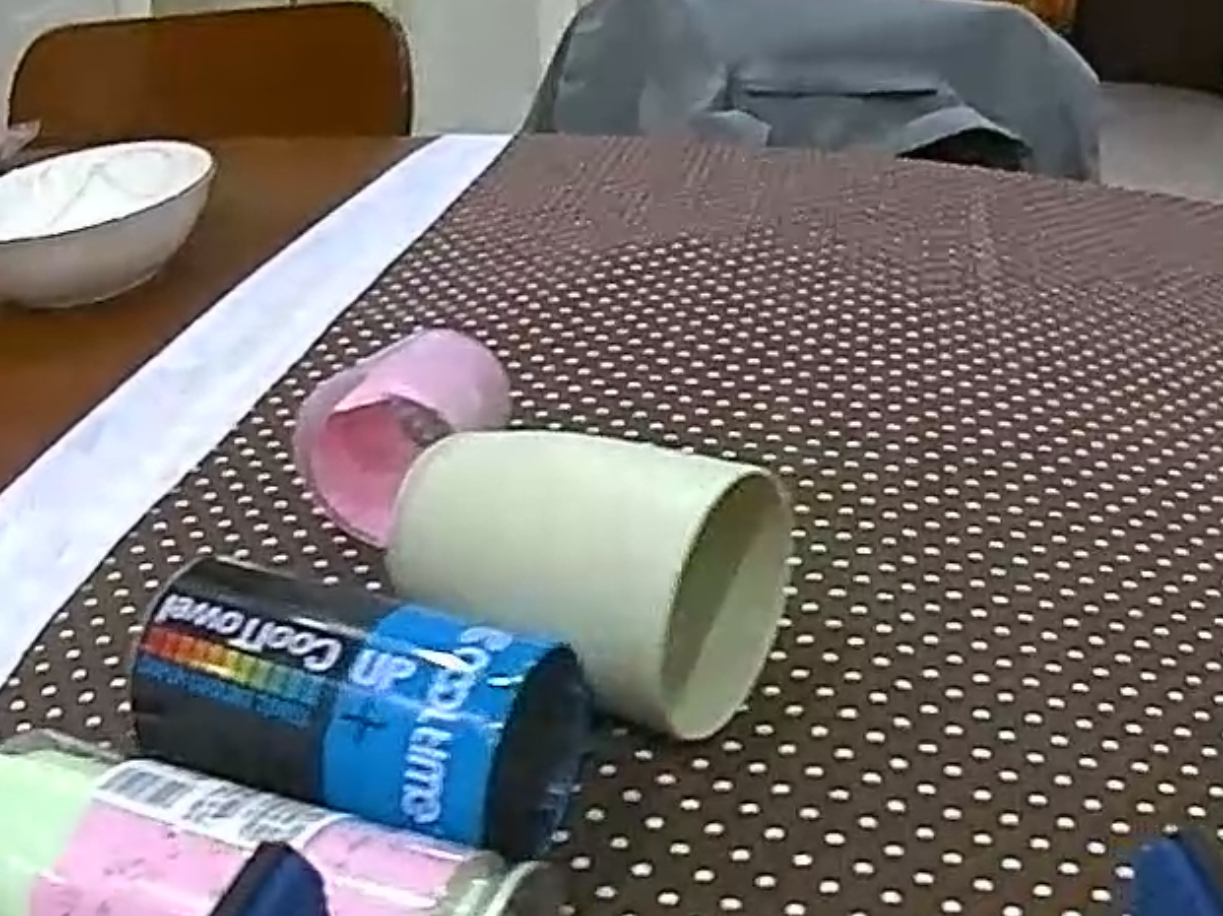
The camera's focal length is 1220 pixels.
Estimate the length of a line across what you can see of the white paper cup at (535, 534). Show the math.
Actual size ~ 12.1 cm
Edge pixels: (403, 485), (776, 625)
Size in pixels = sqrt((776 - 403)**2 + (625 - 485)**2) = 398 px
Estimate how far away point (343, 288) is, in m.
0.61
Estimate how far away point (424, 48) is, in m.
2.30
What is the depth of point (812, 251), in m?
0.67
